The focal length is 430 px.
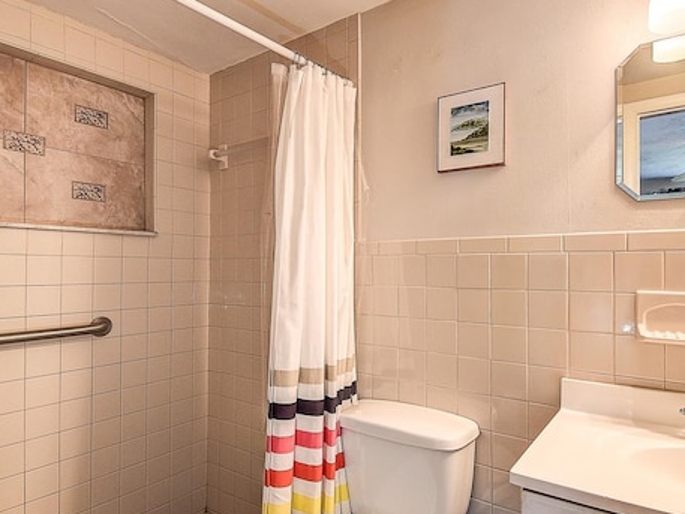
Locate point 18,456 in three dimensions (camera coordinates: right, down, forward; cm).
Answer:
(-118, 73, 162)

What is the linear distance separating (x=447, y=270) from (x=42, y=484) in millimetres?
1711

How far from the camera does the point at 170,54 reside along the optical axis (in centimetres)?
206

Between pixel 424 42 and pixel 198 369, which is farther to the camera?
pixel 198 369

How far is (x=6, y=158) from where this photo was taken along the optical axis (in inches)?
64.9

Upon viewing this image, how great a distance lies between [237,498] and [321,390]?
1084 mm

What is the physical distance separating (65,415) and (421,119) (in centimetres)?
178

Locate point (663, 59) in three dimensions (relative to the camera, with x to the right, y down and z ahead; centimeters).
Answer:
(84, -51, 108)

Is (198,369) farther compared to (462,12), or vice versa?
(198,369)

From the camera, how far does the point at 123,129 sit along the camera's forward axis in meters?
1.99

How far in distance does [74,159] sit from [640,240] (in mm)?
2038

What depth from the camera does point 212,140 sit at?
2.26 meters

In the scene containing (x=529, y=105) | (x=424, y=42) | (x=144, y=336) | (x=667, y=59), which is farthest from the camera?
(x=144, y=336)

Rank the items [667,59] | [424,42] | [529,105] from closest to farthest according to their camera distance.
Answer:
[667,59], [529,105], [424,42]

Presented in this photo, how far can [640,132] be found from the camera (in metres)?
1.10

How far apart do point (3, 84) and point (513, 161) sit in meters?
1.83

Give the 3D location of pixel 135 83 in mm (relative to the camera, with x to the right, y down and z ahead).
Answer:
(-913, -771, 1985)

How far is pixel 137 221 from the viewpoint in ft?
6.64

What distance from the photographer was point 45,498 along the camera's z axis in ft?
5.51

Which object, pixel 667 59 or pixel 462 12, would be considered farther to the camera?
pixel 462 12

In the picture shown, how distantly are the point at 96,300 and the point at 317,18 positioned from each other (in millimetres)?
1464

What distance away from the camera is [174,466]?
2.07 meters

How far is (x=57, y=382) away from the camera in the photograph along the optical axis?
5.67ft
